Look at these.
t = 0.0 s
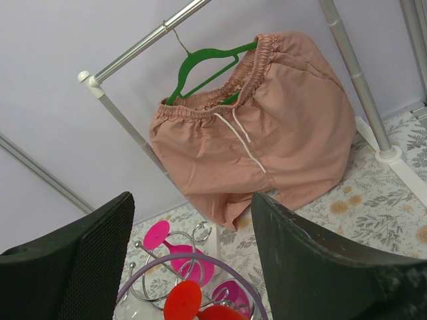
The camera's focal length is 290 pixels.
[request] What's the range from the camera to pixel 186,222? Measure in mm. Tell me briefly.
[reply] Somewhere near 996 mm.
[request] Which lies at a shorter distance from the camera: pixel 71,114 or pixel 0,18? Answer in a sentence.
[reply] Pretty sure it's pixel 0,18.
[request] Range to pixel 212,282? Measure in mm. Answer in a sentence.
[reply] Its depth is about 752 mm.
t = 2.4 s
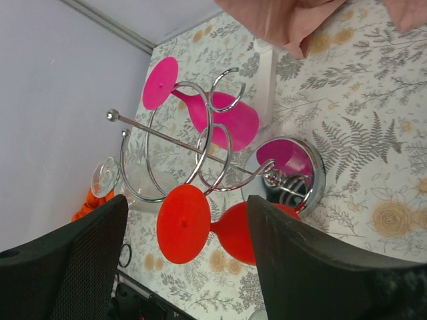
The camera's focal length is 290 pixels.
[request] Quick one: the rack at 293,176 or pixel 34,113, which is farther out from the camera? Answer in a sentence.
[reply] It would be pixel 34,113.
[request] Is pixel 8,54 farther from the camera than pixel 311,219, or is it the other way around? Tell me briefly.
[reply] Pixel 8,54, by depth.
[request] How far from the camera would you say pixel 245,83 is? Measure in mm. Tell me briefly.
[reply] Around 617 mm.
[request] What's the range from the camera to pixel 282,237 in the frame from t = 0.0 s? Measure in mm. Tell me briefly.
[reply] Estimated at 101 mm.
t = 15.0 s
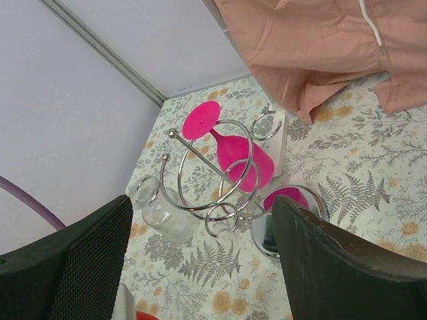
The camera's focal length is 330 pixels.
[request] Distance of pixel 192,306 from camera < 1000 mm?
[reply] Yep.
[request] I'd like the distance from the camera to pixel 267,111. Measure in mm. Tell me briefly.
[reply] 806 mm, roughly.
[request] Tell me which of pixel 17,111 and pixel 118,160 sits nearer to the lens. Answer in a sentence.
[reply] Pixel 17,111 sits closer.
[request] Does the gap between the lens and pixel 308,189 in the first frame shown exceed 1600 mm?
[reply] Nope.
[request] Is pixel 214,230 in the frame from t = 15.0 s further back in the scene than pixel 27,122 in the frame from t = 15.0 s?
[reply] Nope.
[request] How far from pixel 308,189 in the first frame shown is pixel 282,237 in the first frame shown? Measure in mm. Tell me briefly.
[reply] Roughly 689 mm in a straight line.
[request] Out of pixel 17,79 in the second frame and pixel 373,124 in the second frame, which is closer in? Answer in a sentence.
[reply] That's pixel 373,124 in the second frame.
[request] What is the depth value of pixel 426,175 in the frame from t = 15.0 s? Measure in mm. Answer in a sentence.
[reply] Pixel 426,175 in the frame from t = 15.0 s sits about 515 mm away.
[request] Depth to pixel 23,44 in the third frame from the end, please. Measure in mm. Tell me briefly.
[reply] Somewhere near 752 mm.
